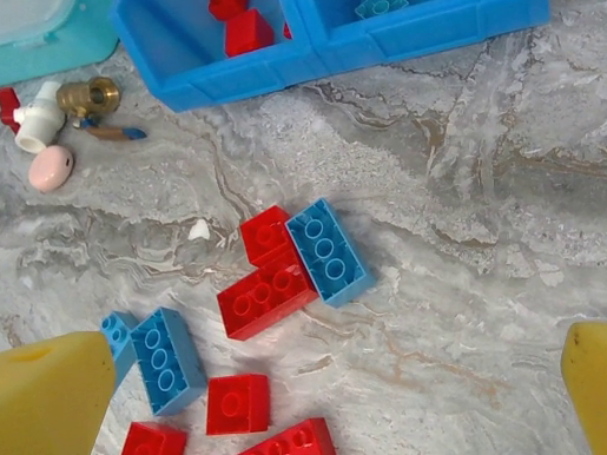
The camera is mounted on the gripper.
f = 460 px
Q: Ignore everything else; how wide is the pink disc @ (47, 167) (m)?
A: 0.050
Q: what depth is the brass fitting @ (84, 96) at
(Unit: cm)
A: 46.8
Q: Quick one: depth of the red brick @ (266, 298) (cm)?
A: 30.3
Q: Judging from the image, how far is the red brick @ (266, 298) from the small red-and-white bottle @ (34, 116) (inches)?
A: 14.3
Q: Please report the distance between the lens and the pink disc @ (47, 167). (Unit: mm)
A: 466
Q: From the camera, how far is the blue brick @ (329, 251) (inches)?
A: 11.8
